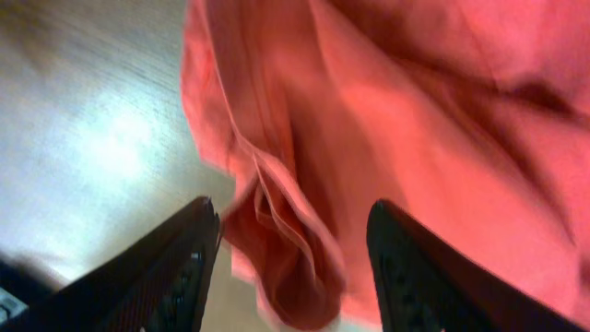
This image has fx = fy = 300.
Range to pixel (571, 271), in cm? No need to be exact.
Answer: around 16 cm
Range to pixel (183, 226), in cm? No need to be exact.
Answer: around 8 cm
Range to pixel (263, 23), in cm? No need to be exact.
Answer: around 16 cm
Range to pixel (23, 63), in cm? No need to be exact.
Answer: around 24 cm
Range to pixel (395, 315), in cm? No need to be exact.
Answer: around 8 cm
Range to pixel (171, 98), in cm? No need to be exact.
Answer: around 21 cm
